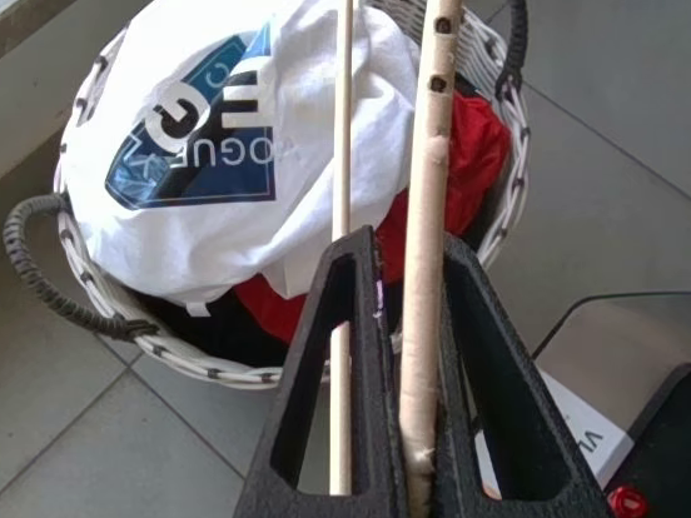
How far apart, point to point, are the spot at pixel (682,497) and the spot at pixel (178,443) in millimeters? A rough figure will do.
approximately 506 mm
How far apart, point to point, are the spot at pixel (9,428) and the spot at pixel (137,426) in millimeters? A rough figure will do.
approximately 140 mm
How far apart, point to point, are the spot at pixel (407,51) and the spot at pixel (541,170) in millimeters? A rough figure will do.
approximately 458 mm
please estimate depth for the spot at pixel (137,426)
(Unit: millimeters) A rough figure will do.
approximately 883 mm
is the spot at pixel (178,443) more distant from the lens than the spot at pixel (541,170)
no
